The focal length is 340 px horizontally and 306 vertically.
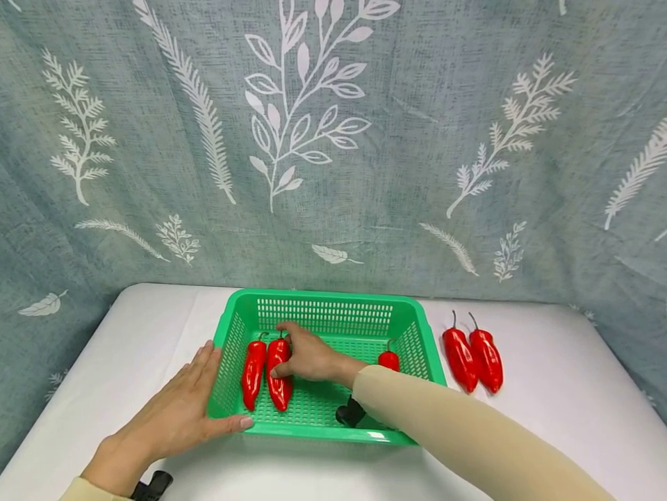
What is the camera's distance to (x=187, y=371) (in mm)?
475

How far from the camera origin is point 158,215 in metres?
0.594

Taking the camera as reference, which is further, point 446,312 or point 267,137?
point 446,312

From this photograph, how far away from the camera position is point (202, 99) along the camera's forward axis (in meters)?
0.425

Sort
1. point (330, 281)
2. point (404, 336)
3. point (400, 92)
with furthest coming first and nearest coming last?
point (330, 281) → point (404, 336) → point (400, 92)

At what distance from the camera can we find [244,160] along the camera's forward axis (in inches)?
19.29

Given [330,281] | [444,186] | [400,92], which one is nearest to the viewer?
[400,92]

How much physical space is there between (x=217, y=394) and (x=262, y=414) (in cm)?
9.6

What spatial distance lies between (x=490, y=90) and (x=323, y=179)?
252mm

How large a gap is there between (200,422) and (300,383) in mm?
220

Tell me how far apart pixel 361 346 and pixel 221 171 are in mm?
429

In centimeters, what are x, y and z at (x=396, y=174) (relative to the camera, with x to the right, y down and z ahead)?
(9.4, -12.8, 52.9)

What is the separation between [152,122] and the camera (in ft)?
1.523

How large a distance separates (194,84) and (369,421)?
545mm

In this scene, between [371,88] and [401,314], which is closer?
[371,88]

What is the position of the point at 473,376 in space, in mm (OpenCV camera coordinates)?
(238, 240, 616)

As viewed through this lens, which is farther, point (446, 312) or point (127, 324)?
point (446, 312)

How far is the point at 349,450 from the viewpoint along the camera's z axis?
0.518 metres

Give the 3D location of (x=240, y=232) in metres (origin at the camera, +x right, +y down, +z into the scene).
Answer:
(-0.174, -0.038, 0.630)

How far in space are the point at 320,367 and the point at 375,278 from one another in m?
0.263

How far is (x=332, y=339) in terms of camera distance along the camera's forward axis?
67.5 centimetres

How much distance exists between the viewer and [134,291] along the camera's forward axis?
2.431ft

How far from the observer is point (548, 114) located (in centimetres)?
47.0
